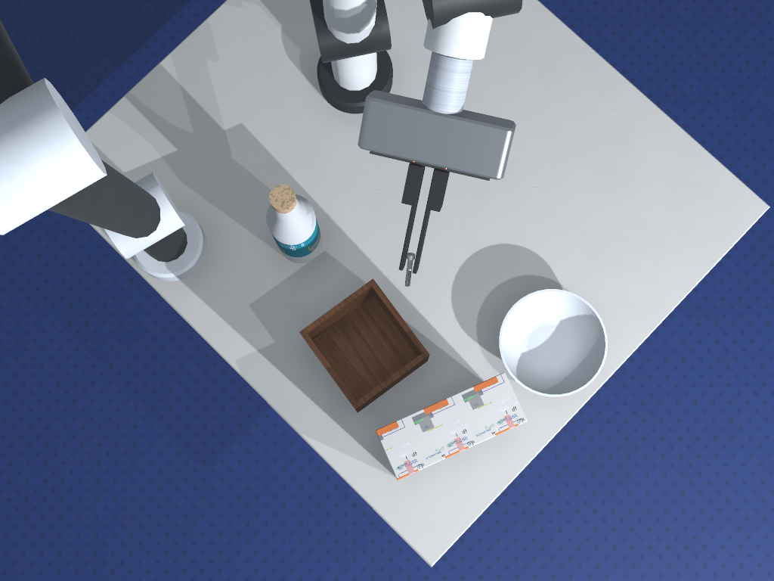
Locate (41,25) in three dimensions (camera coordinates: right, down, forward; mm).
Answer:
(-729, -560, 2101)

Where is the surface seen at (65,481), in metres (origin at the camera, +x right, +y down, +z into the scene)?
(-0.627, 0.372, 1.938)

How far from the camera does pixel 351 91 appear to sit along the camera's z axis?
1362 millimetres

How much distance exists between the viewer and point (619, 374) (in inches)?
77.47

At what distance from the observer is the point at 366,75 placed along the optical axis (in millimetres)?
1321

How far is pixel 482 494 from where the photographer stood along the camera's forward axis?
51.27 inches

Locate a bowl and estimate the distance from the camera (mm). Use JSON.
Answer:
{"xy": [553, 343], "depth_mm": 1332}

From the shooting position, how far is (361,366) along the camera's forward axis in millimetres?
1329

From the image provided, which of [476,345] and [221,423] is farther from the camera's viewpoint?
[221,423]

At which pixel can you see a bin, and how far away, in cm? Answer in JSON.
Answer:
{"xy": [365, 345], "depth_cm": 133.4}

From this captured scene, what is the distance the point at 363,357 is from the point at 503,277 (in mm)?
218

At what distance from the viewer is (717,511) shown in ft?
6.303

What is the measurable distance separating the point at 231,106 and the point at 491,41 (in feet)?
1.242

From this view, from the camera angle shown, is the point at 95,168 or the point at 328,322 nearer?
the point at 95,168

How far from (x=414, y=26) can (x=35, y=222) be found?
3.287 ft

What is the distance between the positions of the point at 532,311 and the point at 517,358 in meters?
0.066

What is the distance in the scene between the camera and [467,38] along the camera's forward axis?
3.140 feet

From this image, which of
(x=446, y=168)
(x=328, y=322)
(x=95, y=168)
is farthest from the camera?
(x=328, y=322)

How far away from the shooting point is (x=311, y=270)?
4.445 feet
